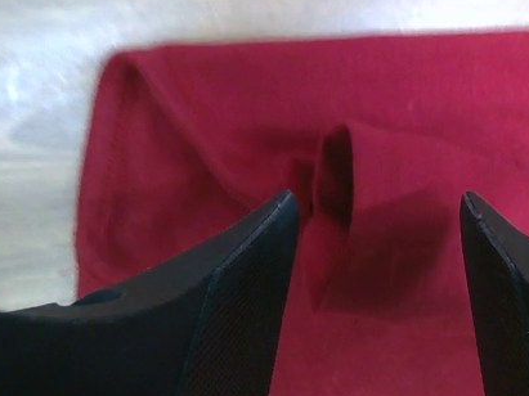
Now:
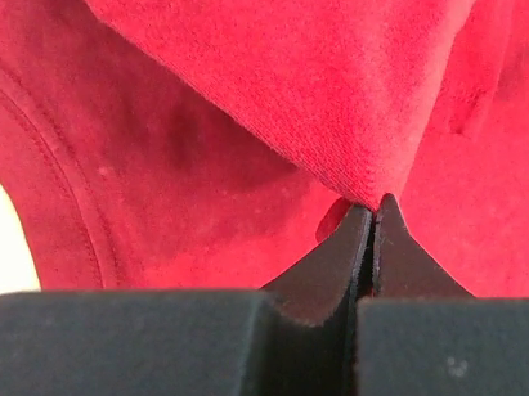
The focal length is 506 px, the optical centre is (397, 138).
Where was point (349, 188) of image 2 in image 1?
moved
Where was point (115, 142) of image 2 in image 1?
hidden
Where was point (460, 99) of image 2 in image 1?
out of view
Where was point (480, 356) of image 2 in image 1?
on the gripper
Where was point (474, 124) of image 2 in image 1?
out of view
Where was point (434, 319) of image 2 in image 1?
on the gripper
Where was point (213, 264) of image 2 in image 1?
out of view
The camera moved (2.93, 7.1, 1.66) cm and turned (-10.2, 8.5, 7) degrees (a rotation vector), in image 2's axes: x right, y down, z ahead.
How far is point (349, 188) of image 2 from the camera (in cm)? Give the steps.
In image 1: it moved, so can't triangulate
Estimated depth: about 13.3 cm
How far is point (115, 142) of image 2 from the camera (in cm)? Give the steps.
In image 1: hidden, so can't triangulate
Estimated depth: about 19.0 cm
